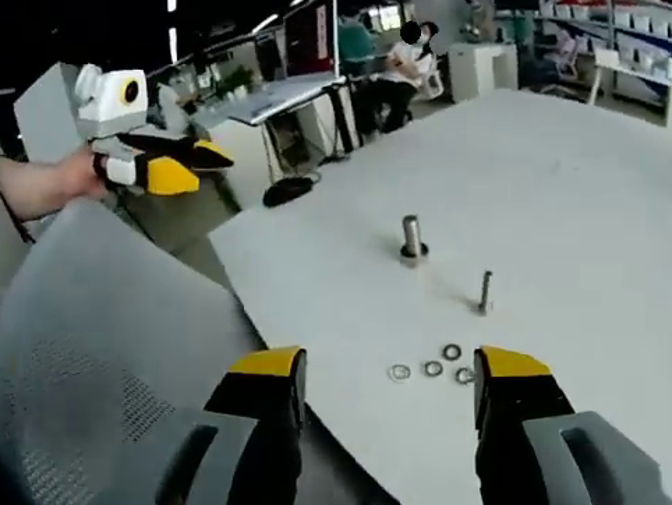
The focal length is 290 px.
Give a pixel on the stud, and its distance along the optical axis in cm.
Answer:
(485, 292), 25.8 cm

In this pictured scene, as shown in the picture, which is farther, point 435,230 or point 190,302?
point 435,230

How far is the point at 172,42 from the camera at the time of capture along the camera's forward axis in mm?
3616

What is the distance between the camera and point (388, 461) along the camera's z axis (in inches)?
7.89

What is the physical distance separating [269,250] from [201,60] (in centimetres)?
508.8

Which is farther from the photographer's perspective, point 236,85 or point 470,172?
point 236,85

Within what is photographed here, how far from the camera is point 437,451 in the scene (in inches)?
7.66

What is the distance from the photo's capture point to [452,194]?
0.456 m

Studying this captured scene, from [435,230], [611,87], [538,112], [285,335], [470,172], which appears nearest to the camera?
[285,335]

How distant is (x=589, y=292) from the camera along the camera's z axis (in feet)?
0.797

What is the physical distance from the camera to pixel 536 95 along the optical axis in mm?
800

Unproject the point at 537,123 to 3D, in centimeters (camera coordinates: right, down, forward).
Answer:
(53.2, -33.9, 60.1)

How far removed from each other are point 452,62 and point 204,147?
12.221ft

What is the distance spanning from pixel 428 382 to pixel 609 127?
85.5 centimetres

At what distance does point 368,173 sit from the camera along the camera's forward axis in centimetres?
58.4

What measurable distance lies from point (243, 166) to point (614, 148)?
6.653ft

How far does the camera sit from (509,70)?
2783 mm

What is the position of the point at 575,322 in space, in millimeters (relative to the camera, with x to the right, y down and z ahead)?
(241, 82, 227)

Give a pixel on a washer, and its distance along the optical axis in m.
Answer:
(432, 368), 0.254 m
